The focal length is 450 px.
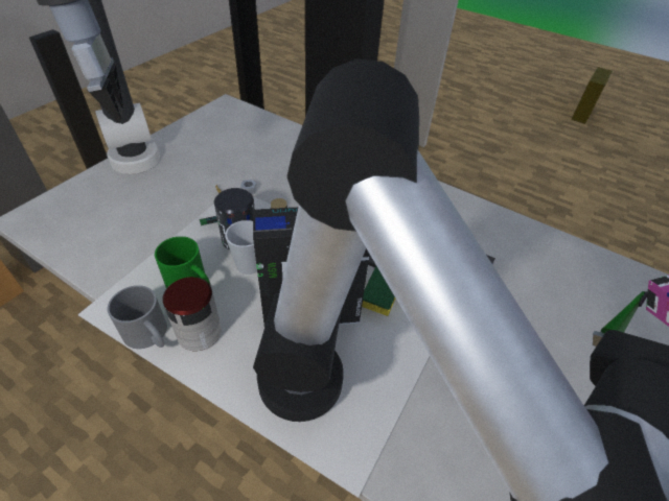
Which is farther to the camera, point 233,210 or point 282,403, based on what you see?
point 233,210

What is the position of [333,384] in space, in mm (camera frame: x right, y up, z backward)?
(-1, -202, -673)

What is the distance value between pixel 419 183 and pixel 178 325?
49.0 cm

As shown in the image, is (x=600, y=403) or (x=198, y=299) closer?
(x=600, y=403)

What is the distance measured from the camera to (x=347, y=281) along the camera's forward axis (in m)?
0.478

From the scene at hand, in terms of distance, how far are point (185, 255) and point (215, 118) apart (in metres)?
0.557

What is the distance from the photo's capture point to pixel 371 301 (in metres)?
0.795

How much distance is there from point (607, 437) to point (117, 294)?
680mm

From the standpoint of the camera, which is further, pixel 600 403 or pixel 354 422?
pixel 354 422

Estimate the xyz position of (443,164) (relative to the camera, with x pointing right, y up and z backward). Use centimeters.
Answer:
(66.3, 52.3, -271.6)

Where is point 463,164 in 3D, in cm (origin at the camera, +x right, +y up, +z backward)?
(78.6, 52.5, -272.4)

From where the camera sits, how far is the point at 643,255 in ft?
7.384

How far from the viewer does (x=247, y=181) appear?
3.372ft

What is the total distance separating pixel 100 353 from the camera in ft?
5.732

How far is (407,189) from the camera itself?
1.092 feet

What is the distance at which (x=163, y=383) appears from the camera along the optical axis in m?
1.672

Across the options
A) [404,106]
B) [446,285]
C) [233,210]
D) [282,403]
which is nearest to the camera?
[446,285]

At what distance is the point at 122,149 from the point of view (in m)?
1.032

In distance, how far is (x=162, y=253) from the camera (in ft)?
2.625

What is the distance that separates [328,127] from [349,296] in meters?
0.448

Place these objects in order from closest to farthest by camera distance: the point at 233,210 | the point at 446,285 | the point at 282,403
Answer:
the point at 446,285, the point at 282,403, the point at 233,210

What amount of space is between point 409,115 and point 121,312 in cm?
60.5

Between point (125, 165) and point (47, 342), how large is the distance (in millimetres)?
1131
